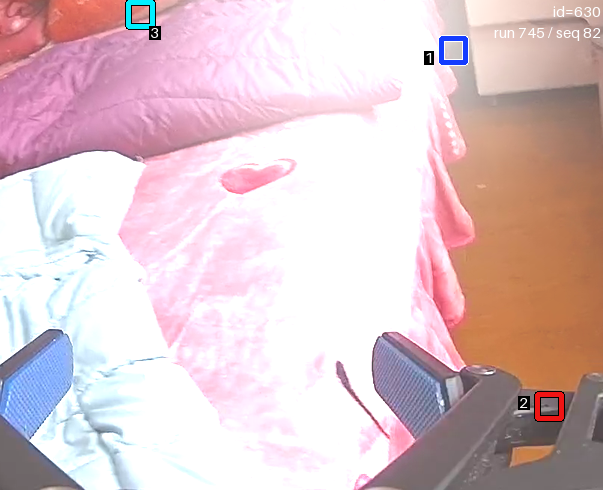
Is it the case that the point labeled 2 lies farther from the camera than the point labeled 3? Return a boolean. false
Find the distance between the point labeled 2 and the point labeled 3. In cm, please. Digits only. 147.8
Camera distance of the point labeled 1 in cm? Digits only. 160.7
